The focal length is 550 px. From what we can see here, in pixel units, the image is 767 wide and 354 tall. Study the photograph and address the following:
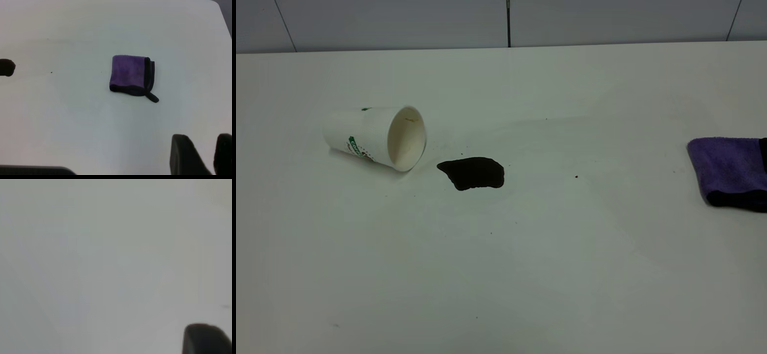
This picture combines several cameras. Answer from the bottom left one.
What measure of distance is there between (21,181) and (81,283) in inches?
5.07

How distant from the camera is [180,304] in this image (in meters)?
0.509

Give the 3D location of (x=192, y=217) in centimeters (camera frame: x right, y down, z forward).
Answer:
(7.4, -4.7, 54.6)

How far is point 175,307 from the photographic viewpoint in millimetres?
507

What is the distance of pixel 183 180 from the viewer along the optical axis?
56.4 cm

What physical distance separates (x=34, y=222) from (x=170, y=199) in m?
0.137

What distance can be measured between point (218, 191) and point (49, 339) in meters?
0.223

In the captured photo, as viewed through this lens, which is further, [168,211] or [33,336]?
[168,211]

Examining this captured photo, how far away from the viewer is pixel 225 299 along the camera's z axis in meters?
0.512

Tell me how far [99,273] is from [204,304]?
0.098 metres

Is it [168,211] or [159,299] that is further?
[168,211]

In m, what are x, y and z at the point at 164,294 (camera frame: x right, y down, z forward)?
(0.044, 0.025, 0.512)

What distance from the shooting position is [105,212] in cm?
54.6

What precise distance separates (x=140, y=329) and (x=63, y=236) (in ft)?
0.380

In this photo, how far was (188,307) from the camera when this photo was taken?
508 millimetres

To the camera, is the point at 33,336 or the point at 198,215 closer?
the point at 33,336

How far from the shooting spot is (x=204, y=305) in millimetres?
509

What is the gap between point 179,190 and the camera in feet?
1.835

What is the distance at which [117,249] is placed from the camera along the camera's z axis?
52.9cm

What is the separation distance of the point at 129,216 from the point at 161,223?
0.031 m

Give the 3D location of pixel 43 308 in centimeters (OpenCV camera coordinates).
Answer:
(-6.5, 3.8, 50.2)
